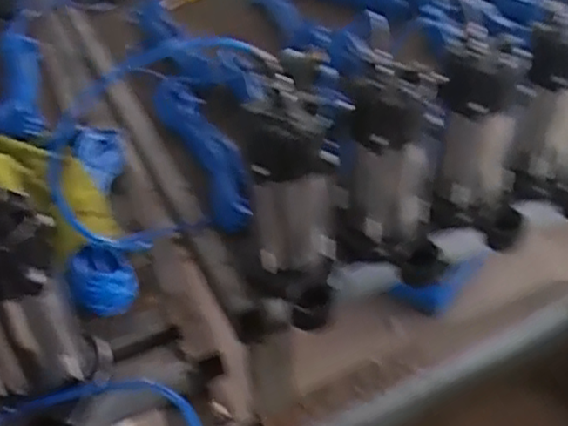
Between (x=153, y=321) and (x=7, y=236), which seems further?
(x=153, y=321)

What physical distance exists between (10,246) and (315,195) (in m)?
0.327

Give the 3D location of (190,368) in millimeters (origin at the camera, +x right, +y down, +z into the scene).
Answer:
(-106, 176, 762)

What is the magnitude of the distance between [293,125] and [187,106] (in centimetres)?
45.2

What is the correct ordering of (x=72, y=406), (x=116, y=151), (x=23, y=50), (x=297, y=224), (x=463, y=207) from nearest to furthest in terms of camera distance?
(x=72, y=406)
(x=297, y=224)
(x=463, y=207)
(x=116, y=151)
(x=23, y=50)

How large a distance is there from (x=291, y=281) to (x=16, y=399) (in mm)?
321

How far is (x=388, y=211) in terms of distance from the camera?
2.694 feet

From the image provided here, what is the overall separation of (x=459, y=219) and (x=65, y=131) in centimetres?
64.0

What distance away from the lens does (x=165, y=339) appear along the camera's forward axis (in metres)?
0.780

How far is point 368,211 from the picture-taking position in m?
0.824

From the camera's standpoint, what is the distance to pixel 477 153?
833 millimetres

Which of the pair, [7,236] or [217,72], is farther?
[217,72]

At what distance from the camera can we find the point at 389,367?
0.720 m

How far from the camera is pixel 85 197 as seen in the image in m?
0.903

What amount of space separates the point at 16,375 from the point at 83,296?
12.9cm

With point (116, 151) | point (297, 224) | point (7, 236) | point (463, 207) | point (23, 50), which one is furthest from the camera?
point (23, 50)

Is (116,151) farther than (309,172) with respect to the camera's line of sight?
Yes

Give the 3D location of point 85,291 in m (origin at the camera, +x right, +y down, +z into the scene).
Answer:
(-0.226, 0.089, 0.765)

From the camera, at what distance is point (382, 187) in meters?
0.802

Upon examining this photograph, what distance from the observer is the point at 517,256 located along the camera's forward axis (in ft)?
5.618

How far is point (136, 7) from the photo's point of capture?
1549mm

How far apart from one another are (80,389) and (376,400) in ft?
1.005

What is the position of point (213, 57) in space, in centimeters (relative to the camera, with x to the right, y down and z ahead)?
(-11.4, -24.9, 106.9)
